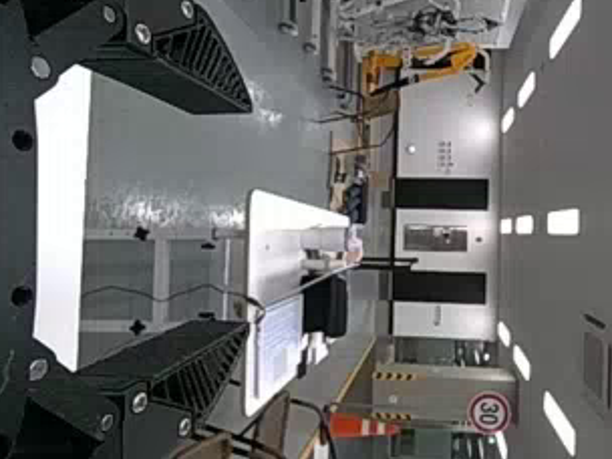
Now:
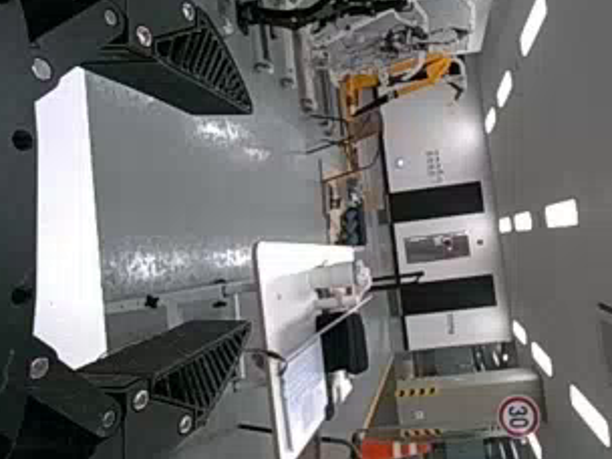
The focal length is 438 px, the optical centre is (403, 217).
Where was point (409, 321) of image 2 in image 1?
[397, 306]
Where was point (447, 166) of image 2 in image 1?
[458, 159]
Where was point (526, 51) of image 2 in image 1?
[553, 54]
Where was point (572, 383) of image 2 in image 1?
[547, 389]
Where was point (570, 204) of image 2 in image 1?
[573, 213]
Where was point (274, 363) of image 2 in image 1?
[253, 310]
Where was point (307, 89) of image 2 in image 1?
[328, 58]
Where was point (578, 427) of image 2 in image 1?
[546, 433]
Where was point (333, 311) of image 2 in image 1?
[319, 272]
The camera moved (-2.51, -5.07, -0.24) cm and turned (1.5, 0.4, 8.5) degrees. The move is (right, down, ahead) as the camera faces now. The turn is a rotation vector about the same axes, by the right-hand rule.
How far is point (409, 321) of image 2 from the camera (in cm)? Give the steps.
Same point in image 1: (397, 306)
Lens distortion: small
Without the rotation = (397, 306) rotated by (-1.5, -0.4, -8.5) degrees = (408, 318)
Parallax in y = 318 - 321 = -3 px, too small to triangulate
Estimated depth: about 767.0 cm
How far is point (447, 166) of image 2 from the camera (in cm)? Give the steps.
Same point in image 1: (458, 159)
Lens distortion: small
Without the rotation = (458, 159) rotated by (-1.5, -0.4, -8.5) degrees = (446, 163)
Parallax in y = 163 - 166 = -3 px, too small to triangulate
Estimated depth: about 734.5 cm
